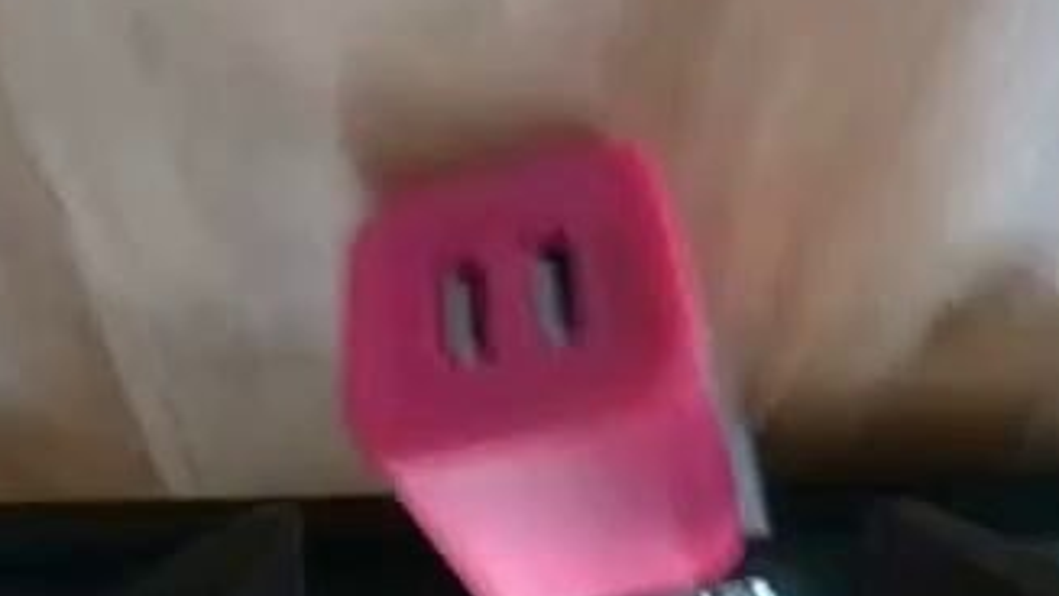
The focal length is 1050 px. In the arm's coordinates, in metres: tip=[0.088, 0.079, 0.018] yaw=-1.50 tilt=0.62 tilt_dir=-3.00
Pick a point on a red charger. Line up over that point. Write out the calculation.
Red charger: pixel (535, 377)
Spot straight below the gripper: (606, 531)
Offset right in the picture ~ -0.007 m
Offset up in the picture ~ 0.018 m
Picture right, in the arm's axes = (cos(yaw), sin(yaw)) = (cos(-1.50), sin(-1.50)) = (0.071, -0.997)
Picture up, in the arm's axes = (-sin(yaw), cos(yaw)) = (0.997, 0.071)
Move = offset right * picture right + offset up * picture up = -0.007 * (0.071, -0.997) + 0.018 * (0.997, 0.071) = (0.017, 0.008) m
Target = tip + move = (0.088, 0.079) + (0.017, 0.008) = (0.105, 0.087) m
Length of the move = sqrt(0.017**2 + 0.008**2) = 0.019 m
Lined up to begin with (within 0.02 m)? 0.019 < 0.02, so yes
